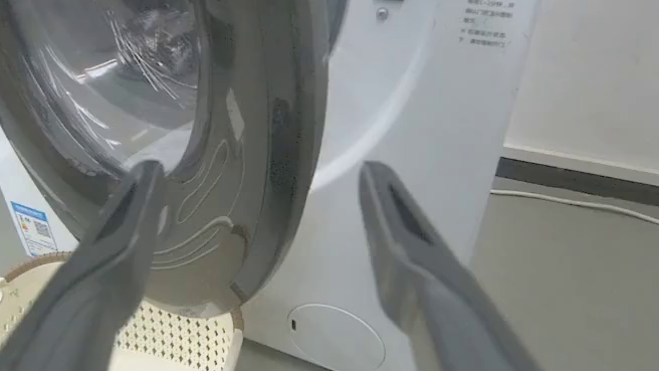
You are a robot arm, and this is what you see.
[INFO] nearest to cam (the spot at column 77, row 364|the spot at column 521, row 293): the spot at column 77, row 364
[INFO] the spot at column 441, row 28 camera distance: 13.8 inches
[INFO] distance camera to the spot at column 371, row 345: 22.1 inches
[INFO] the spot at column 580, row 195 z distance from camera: 38.0 inches
